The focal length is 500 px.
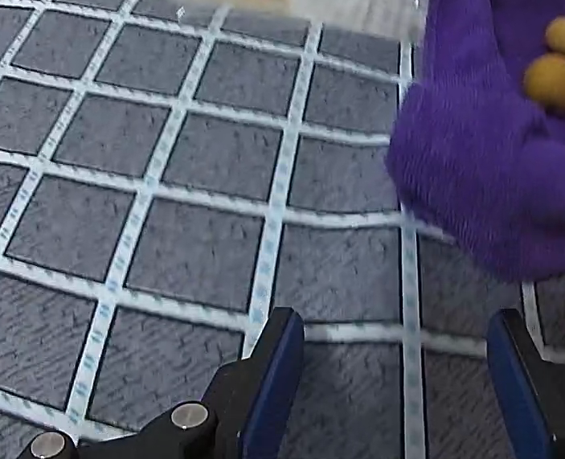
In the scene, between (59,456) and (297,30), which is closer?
(59,456)

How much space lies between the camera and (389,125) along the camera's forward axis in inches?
7.19

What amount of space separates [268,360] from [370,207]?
0.242ft

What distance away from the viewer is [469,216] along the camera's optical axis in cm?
12.8

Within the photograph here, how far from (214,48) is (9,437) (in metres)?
0.16

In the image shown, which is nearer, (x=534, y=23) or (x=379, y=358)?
(x=379, y=358)

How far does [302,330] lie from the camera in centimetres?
12.2

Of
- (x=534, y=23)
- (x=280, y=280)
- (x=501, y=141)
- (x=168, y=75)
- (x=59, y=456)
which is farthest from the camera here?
(x=534, y=23)

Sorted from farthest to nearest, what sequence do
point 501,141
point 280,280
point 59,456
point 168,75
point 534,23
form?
point 534,23, point 168,75, point 280,280, point 501,141, point 59,456

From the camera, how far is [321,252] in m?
0.15

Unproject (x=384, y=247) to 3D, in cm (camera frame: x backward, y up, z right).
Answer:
(-14.6, -0.6, 3.1)

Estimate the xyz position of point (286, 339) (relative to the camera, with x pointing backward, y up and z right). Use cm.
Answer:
(-10.9, -2.4, 0.0)

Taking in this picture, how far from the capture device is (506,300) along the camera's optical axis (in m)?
0.14

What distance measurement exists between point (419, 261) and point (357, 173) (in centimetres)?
4.0

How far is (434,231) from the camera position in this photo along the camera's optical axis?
152 millimetres

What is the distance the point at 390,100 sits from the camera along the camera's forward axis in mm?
191

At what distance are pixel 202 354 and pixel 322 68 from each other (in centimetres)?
12.5

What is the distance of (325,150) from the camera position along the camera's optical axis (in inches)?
6.82

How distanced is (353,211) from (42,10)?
0.17m

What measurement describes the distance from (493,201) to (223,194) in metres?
0.08

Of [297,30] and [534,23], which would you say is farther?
[534,23]

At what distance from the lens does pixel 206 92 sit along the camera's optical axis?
183mm

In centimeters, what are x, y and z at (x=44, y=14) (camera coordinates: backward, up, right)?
(-19.0, 9.1, -11.3)
